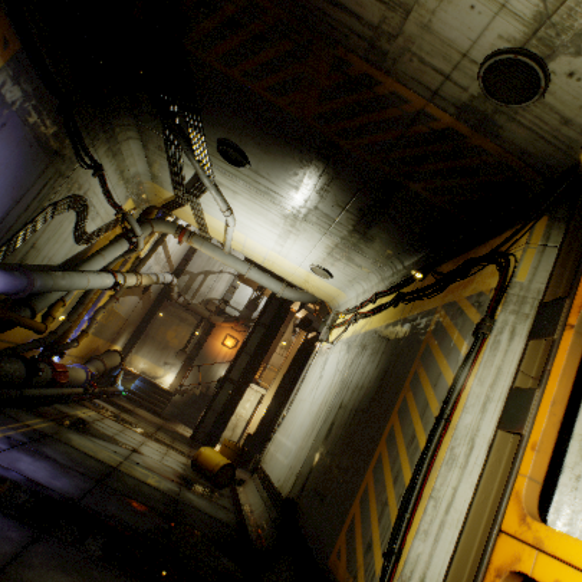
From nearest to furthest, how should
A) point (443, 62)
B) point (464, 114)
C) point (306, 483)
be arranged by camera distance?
point (443, 62) → point (464, 114) → point (306, 483)

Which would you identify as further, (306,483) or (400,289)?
(400,289)

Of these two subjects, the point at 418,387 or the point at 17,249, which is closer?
the point at 418,387

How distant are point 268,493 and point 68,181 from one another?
9336 mm

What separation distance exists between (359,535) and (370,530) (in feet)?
0.92

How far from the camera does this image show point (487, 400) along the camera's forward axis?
541 cm

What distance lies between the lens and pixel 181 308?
28935 millimetres

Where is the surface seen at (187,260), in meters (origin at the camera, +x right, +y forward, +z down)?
(-6.39, 29.50, -1.94)

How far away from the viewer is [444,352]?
268 inches

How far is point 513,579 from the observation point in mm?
3726

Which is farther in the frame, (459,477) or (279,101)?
(279,101)

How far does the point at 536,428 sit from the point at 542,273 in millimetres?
2429

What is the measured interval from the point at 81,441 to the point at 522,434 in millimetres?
9890

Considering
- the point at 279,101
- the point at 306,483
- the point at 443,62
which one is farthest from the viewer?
the point at 306,483

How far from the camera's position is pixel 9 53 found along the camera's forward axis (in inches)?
297

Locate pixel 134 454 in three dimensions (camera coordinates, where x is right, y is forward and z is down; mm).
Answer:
(-4009, 12484, 4232)

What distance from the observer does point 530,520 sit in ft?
12.2

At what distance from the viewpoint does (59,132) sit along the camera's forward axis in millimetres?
9964

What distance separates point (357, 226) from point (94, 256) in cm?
822

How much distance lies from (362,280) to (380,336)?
3.77 metres

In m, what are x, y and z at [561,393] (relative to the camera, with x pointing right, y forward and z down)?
(2.58, 4.23, 0.97)

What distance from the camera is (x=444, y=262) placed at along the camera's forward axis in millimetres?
8902

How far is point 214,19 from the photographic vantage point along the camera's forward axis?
7.10 meters
